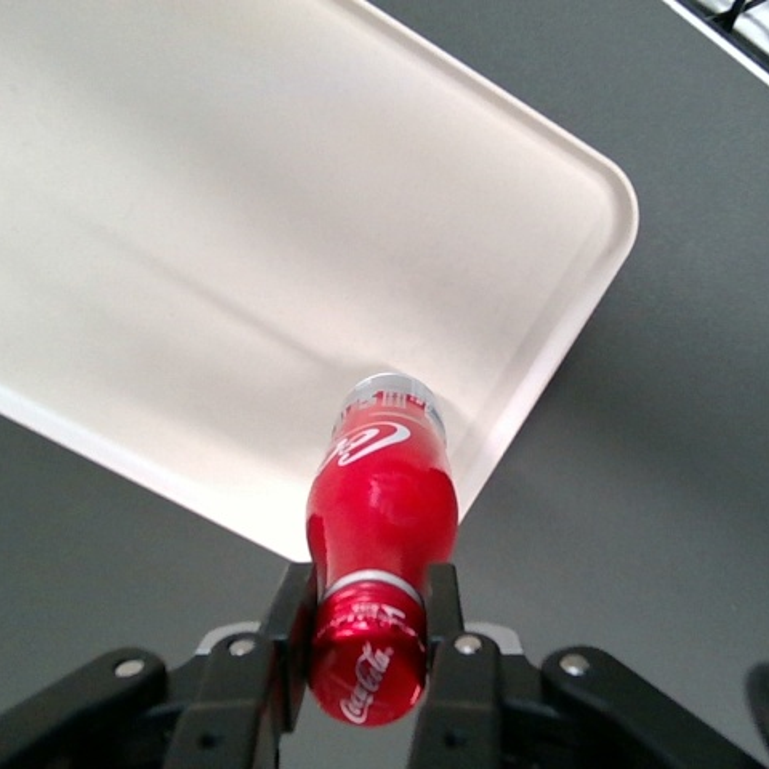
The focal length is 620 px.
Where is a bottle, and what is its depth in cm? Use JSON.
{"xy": [382, 521], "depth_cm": 17.1}
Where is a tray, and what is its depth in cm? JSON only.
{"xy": [172, 220], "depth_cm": 30.5}
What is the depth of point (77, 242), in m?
0.304
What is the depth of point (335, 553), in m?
0.165
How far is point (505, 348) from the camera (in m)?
0.328
